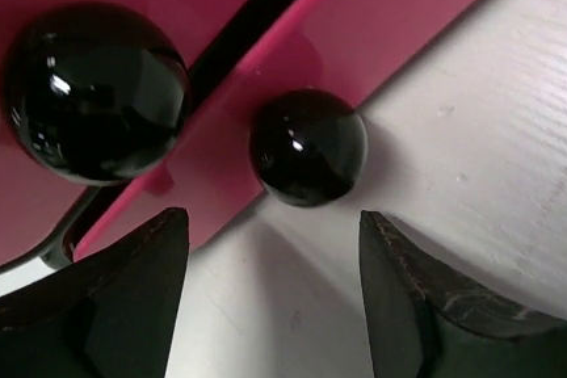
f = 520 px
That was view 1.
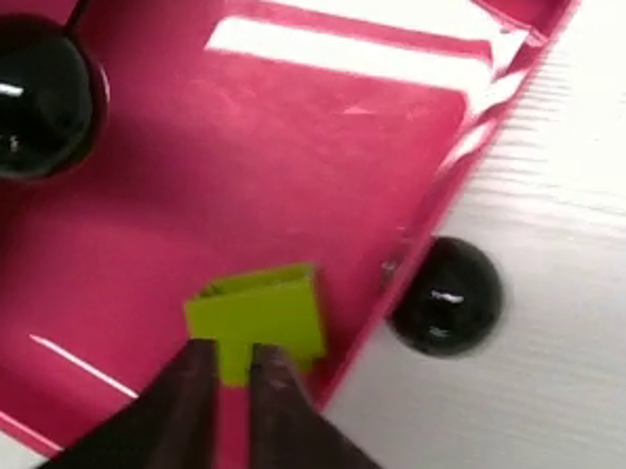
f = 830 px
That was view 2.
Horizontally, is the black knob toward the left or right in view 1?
left

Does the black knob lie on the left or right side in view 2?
right

